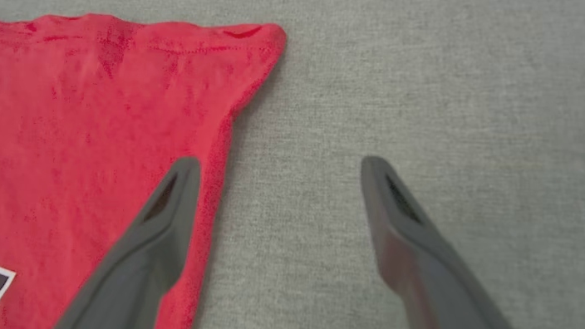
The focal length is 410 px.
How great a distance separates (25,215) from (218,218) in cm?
10.1

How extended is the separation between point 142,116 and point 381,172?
14.8cm

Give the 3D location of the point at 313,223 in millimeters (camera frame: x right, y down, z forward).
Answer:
(9, 25, 174)

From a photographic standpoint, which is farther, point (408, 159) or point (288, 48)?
point (288, 48)

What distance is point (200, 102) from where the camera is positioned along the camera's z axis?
20.3 cm

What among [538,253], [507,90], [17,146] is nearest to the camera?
[538,253]

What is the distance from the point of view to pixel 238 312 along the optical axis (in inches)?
6.54

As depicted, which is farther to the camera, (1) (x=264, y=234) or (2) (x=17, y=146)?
(2) (x=17, y=146)

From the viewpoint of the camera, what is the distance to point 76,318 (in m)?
0.064

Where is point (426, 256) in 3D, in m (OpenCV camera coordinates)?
(0.025, 0.017, 0.078)

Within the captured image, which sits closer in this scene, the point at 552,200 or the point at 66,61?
the point at 552,200

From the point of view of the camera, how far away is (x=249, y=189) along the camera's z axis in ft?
0.600

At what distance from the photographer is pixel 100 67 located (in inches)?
8.77

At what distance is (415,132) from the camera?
18.2 centimetres

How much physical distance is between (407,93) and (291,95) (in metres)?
0.054

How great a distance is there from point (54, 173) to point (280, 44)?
13.3 centimetres

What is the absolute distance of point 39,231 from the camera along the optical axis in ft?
0.628

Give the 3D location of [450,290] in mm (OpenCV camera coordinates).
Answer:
(27, 22, 72)

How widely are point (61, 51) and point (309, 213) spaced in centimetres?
18.1

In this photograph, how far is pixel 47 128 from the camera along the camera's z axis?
0.212 metres

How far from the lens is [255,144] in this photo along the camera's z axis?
190mm

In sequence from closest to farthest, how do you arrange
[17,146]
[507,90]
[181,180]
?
[181,180] → [507,90] → [17,146]

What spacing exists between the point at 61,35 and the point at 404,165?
0.706ft
